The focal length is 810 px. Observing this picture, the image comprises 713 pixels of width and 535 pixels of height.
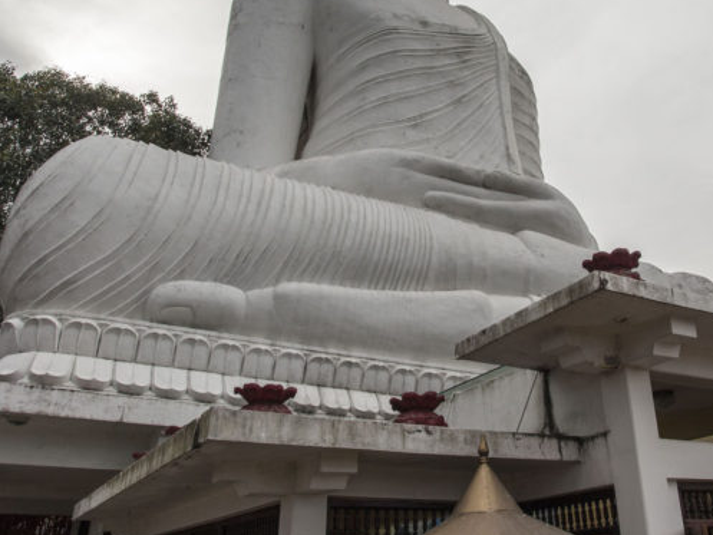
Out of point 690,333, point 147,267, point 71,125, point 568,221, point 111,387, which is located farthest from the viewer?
point 71,125

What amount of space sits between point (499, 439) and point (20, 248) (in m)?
4.60

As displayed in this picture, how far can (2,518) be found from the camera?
8647 mm

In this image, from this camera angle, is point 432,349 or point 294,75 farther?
point 294,75

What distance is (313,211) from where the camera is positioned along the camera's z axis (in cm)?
756

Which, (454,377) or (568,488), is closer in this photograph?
(568,488)

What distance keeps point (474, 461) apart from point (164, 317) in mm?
3285

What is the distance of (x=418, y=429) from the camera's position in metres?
3.79

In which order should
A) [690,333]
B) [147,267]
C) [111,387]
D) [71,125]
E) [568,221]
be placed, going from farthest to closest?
[71,125] → [568,221] → [147,267] → [111,387] → [690,333]

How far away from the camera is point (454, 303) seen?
7.47m

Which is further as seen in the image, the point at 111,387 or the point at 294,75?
the point at 294,75

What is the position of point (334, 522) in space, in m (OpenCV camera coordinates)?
(-0.08, 1.19, 4.00)

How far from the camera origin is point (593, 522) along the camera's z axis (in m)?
3.96

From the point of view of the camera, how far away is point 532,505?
4426mm

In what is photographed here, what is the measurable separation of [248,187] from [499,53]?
4852 mm

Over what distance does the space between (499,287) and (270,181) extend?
251cm

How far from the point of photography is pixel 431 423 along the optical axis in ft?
13.4

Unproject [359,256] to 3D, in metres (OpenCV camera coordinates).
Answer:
(0.05, -0.12, 7.54)

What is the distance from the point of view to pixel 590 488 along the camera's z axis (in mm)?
3929

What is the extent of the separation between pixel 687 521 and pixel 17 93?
38.0 ft

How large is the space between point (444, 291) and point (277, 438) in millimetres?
4570

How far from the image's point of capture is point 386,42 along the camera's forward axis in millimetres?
10073

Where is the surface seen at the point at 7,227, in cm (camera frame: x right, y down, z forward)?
(-290, -37, 724)
